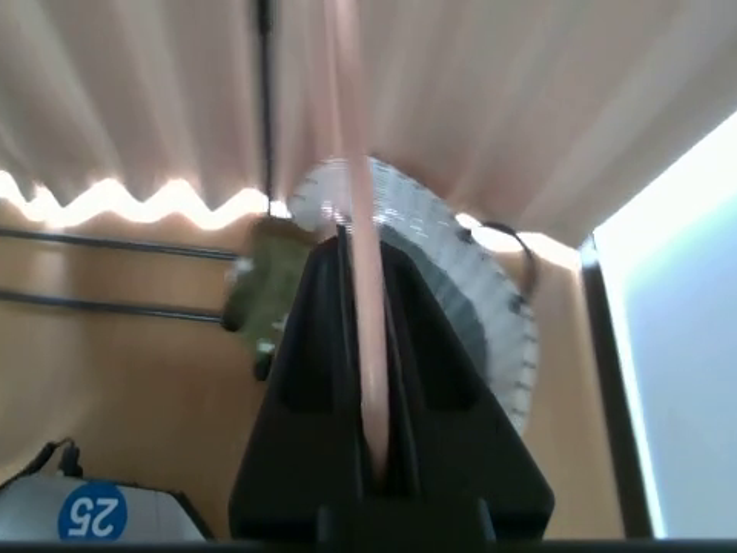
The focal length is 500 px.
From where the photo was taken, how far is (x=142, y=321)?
1050mm

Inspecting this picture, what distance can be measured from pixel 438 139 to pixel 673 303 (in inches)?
22.38

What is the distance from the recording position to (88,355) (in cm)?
100.5

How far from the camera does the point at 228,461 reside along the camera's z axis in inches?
38.66

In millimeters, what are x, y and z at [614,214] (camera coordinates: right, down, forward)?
(561, -142, 1192)

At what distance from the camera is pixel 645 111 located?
3.202 feet

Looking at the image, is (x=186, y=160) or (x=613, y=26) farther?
(x=186, y=160)

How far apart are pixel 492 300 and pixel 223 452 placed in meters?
0.617

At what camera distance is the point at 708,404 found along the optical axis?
0.952 m

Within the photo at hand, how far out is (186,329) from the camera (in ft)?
3.484

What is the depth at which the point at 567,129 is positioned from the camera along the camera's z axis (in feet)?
3.388

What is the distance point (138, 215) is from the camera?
113.4 centimetres

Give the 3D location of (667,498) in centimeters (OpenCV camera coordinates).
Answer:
(58.8, 43.9, 103.3)

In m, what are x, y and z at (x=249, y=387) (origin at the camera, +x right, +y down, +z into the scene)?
(-0.254, 0.238, 1.043)

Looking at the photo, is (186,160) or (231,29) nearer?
(231,29)

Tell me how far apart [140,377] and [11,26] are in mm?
672

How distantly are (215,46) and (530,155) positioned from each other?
68.3 centimetres

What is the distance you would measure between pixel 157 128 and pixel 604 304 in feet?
3.513

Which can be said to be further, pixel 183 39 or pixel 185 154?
pixel 185 154

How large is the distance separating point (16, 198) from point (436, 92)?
3.192 feet

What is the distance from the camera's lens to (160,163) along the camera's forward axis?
1060 millimetres
